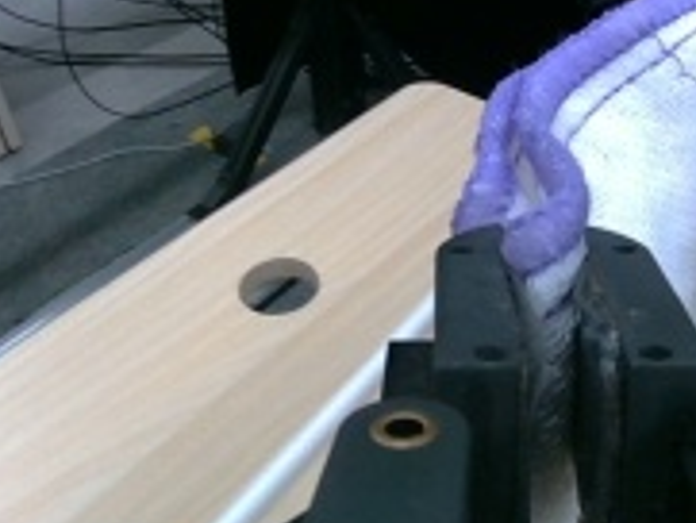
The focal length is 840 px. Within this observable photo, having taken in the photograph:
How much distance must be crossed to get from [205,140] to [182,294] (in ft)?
4.004

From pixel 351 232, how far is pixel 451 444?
19.36 inches

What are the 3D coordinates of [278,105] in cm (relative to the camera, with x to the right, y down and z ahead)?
(-12.0, -28.1, 153.1)

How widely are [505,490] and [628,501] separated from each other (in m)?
0.011

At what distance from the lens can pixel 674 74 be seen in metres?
0.131

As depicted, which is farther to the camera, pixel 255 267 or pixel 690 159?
pixel 255 267

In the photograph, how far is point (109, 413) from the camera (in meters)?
0.466

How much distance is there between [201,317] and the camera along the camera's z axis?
51.1 cm

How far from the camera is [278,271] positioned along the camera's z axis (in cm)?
54.5

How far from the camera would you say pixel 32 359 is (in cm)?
49.9

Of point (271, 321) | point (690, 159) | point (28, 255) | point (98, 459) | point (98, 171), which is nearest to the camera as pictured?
point (690, 159)

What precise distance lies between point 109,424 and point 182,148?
4.250 feet

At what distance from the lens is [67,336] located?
0.510 meters

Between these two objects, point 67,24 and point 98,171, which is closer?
point 98,171

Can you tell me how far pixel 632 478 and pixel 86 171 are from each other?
1684mm

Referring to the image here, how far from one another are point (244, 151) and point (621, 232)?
1.451 metres

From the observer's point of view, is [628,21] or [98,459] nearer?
[628,21]

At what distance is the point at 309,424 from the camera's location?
0.450 meters

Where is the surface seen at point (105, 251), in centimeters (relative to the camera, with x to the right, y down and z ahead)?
(-40.7, -1.8, 150.2)

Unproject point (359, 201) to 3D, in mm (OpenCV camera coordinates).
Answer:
(10, -41, 580)

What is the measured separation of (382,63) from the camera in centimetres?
153.6

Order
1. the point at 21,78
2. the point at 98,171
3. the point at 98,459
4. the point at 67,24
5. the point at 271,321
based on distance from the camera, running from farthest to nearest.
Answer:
the point at 67,24 > the point at 21,78 > the point at 98,171 > the point at 271,321 > the point at 98,459

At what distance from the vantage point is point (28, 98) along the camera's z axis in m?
1.869
